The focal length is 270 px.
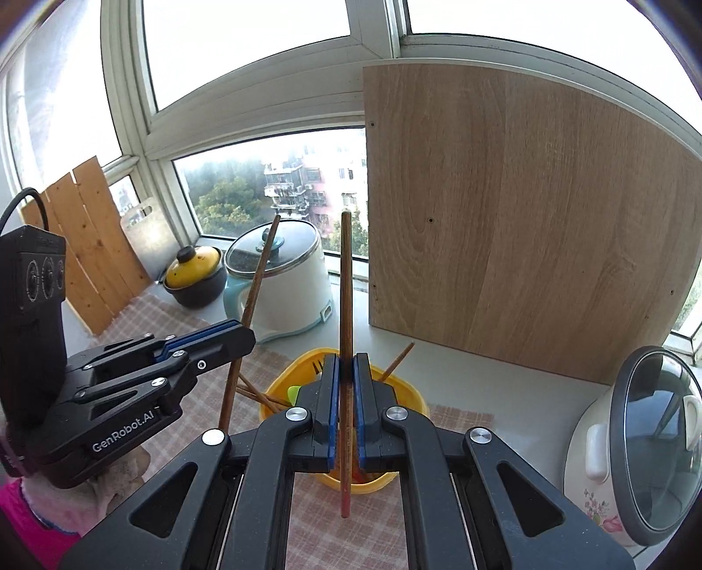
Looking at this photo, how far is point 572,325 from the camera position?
0.941ft

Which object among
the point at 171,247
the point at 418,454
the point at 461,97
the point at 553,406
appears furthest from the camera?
the point at 171,247

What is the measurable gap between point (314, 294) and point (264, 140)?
338mm

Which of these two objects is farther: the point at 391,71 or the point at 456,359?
the point at 456,359

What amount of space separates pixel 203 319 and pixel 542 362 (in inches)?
26.07

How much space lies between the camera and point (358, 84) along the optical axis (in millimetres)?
283

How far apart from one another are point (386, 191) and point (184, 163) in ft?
2.09

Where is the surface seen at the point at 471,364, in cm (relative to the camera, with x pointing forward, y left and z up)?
(38.7, -20.0, -11.6)

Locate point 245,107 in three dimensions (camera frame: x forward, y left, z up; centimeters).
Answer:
(36.9, 17.7, 32.3)

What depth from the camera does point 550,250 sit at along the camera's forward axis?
262mm

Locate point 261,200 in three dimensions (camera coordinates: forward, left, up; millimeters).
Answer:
(598, 202, 217)

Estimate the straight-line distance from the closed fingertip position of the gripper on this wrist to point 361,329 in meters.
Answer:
0.34

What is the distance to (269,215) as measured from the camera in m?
0.62

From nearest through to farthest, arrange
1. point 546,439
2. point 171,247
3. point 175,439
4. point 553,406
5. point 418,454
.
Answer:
1. point 418,454
2. point 546,439
3. point 553,406
4. point 175,439
5. point 171,247

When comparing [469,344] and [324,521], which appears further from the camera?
[469,344]

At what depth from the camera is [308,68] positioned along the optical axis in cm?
28.9

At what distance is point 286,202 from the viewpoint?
57.2 cm

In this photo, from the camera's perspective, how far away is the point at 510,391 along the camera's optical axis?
1.103ft

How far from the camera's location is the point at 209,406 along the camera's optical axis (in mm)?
375

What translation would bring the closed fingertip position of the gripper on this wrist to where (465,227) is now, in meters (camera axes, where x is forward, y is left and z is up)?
(0.179, -0.148, 0.116)

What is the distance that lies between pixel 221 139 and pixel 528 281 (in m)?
0.61

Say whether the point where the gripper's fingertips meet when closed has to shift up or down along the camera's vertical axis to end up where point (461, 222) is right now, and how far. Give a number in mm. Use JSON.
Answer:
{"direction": "up", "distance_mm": 123}

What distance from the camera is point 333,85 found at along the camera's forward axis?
0.29 metres

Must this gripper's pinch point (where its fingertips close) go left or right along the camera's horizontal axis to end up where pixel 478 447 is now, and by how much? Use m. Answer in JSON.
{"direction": "right", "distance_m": 0.036}

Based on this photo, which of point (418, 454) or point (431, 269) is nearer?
point (418, 454)

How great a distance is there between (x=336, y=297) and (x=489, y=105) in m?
0.43

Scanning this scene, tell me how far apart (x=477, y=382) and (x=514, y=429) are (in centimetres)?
9.8
